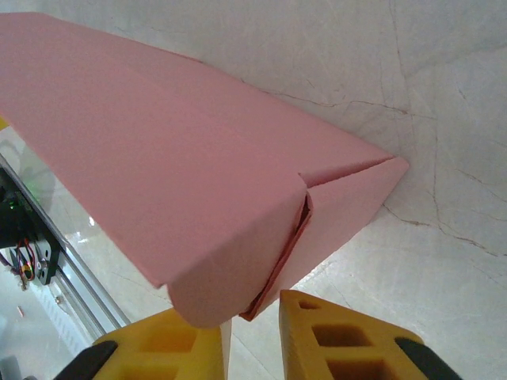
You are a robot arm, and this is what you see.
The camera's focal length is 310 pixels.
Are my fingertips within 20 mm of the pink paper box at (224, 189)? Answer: no
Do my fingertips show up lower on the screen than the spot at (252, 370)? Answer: no
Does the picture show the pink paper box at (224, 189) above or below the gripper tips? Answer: above
